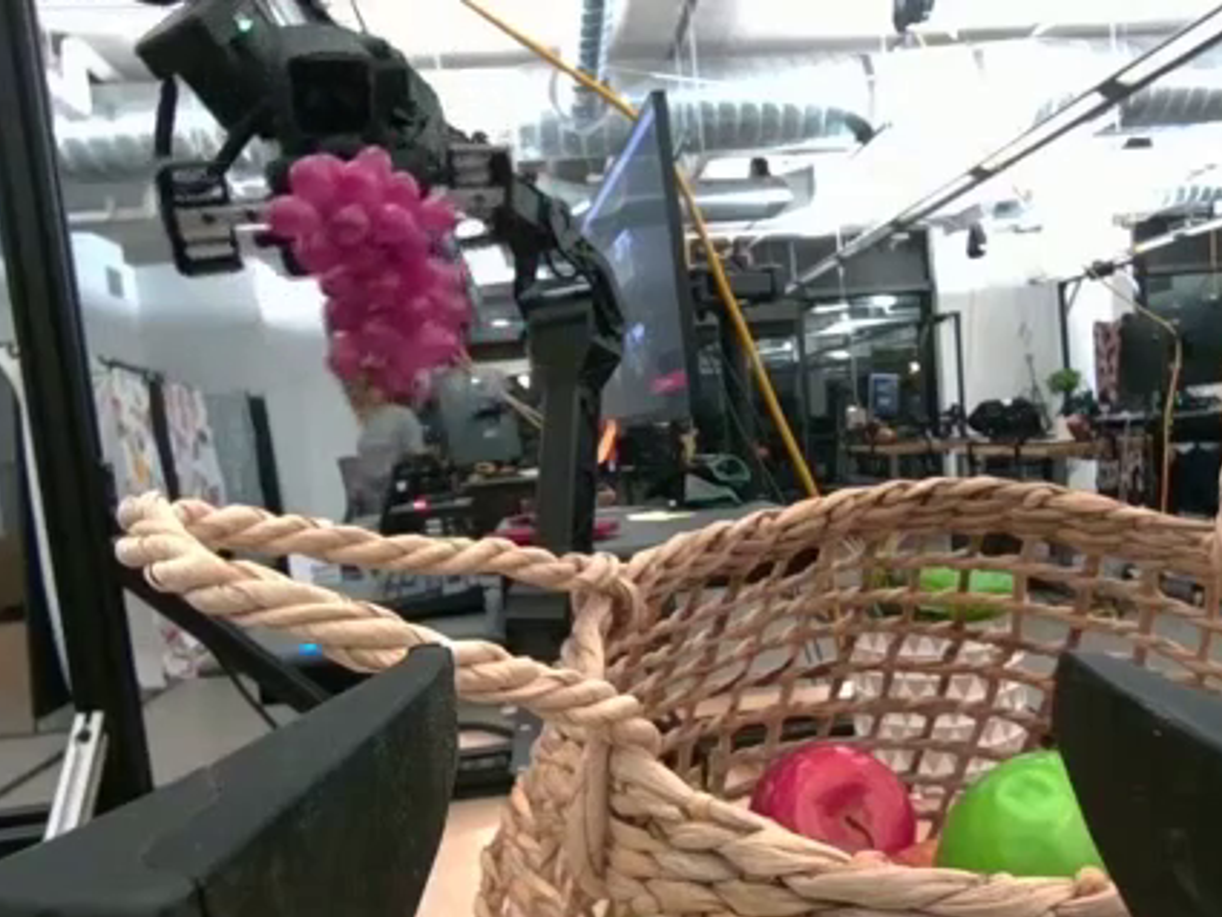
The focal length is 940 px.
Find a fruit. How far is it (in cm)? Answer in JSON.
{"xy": [835, 794], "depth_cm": 41.7}
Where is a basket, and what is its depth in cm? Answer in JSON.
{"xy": [769, 630], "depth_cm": 43.0}
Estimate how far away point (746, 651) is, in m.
0.411
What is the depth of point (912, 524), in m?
0.405
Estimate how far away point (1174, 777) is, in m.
0.086
